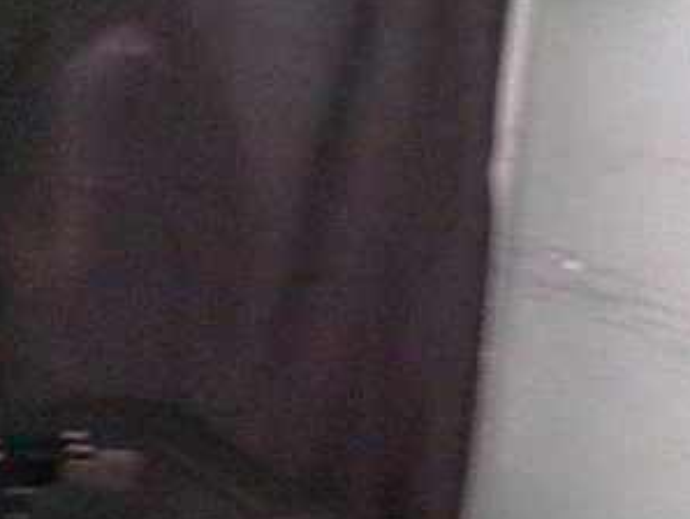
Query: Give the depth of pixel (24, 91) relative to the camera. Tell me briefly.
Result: 81.7 centimetres or so.
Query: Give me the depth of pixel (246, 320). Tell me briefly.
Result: Maybe 93.2 centimetres.
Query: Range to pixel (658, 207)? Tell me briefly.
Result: Maybe 81.1 centimetres.
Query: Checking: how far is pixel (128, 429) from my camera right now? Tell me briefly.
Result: Approximately 83.3 centimetres.
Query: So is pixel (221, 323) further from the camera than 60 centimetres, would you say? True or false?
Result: True.
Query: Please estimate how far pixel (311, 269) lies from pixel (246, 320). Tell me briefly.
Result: roughly 8.4 centimetres
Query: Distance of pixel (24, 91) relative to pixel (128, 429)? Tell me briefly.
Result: Looks like 31.3 centimetres.
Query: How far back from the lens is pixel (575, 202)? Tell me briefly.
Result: 88.2 centimetres from the camera.
